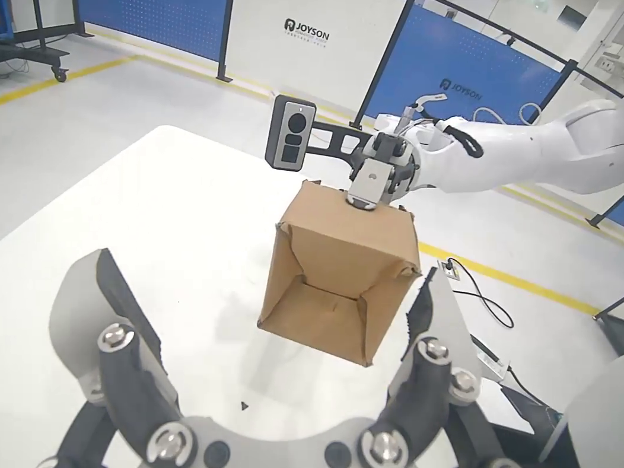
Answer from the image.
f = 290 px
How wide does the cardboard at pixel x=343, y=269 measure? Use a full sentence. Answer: The width of the cardboard at pixel x=343, y=269 is 0.075 m.
